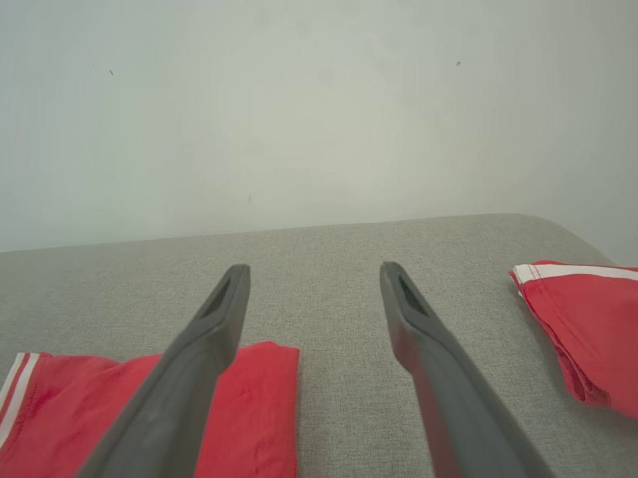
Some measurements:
> What's the camera's distance to pixel 441,85?
54.3 cm.
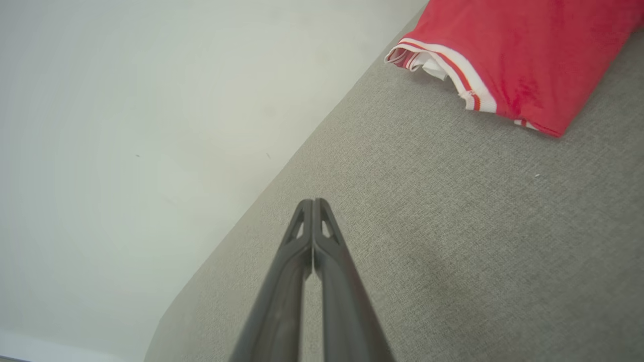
> What's the camera's distance to pixel 582,170?
13.7 cm.
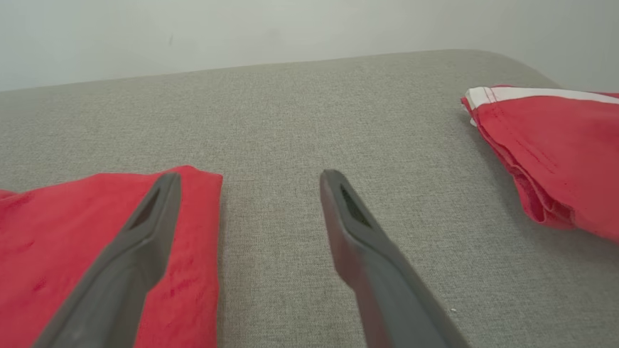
> What's the camera's distance to pixel 391,292?
7.4 cm.
